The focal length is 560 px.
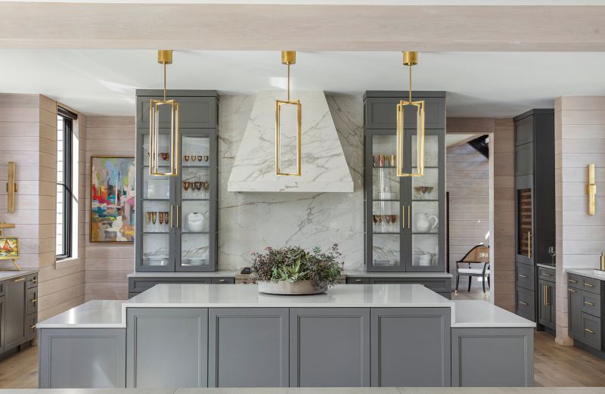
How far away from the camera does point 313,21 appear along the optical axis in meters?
2.77

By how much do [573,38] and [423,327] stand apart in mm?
1911

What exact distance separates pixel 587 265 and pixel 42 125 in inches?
234

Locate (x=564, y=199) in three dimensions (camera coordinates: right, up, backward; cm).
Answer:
(279, -2, -593)

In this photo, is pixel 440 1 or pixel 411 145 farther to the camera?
pixel 411 145

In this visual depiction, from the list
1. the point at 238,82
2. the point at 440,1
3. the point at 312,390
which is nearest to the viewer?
the point at 312,390

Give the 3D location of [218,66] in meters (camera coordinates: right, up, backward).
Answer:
(-0.74, 1.14, -4.85)

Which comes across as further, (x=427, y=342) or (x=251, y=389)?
(x=427, y=342)

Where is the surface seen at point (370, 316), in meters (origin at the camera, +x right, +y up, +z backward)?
(0.44, -0.77, -3.57)

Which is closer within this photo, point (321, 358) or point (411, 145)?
point (321, 358)

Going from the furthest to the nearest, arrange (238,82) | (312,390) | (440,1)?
1. (238,82)
2. (440,1)
3. (312,390)

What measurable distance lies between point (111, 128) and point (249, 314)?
4.56m

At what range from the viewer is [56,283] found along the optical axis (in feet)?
20.6

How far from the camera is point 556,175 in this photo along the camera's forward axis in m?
6.07

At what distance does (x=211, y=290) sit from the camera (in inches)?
163

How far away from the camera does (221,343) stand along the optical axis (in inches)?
140

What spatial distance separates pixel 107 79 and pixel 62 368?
286 cm

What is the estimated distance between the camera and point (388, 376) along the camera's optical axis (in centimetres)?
357

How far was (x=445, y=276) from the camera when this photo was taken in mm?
5602

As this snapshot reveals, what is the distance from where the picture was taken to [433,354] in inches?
141

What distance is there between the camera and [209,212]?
581 cm

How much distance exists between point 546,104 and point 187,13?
16.4 feet

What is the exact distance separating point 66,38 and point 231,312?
186cm
